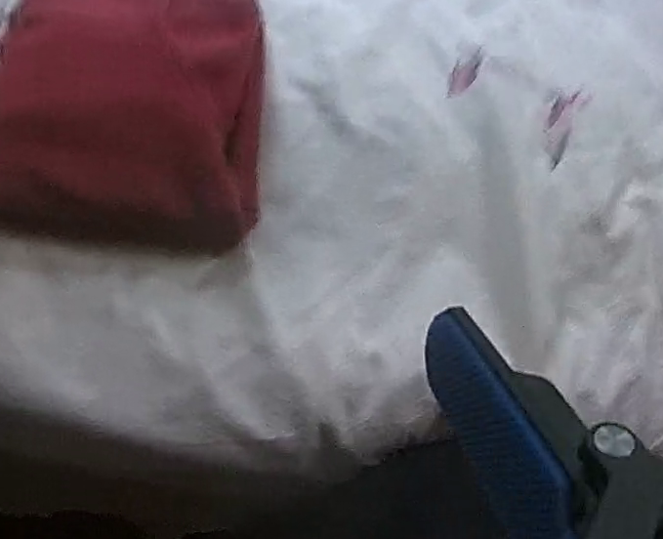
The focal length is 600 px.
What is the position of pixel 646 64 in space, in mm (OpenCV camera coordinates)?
(423, -232, 677)

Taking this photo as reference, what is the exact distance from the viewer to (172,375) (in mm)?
423

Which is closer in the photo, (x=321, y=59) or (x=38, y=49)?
(x=38, y=49)

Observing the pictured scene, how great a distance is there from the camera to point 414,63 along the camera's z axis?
58.8cm

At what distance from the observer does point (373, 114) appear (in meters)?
0.548

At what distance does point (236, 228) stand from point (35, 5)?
0.957 feet

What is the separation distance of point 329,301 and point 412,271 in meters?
0.076

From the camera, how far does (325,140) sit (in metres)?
0.528

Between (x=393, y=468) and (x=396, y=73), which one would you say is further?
(x=396, y=73)

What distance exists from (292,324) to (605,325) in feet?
0.960

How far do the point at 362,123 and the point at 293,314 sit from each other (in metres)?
0.193

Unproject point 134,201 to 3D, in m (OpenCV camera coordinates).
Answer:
(-0.146, -0.049, 0.430)

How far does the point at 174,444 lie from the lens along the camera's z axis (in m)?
0.412

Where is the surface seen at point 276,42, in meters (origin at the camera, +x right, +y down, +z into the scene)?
(-0.049, -0.221, 0.561)

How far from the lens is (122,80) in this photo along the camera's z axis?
454 mm

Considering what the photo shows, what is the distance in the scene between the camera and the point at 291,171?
1.671 ft

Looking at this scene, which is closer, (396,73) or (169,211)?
(169,211)

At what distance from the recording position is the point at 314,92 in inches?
21.43

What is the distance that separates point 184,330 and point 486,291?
0.820 feet

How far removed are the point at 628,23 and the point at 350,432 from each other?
64.2 centimetres

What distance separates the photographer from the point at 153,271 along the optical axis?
0.447 metres
